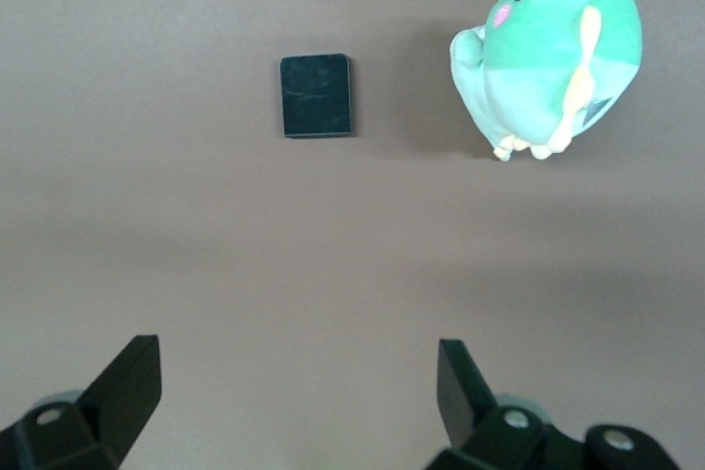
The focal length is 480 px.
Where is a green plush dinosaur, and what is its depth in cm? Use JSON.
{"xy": [548, 59], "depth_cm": 31.2}
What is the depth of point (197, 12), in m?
0.503
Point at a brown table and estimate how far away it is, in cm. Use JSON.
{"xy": [124, 251], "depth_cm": 56.2}
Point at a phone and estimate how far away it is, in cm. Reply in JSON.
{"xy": [316, 96], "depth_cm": 49.1}
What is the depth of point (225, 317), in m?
0.561
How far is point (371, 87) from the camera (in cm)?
49.7
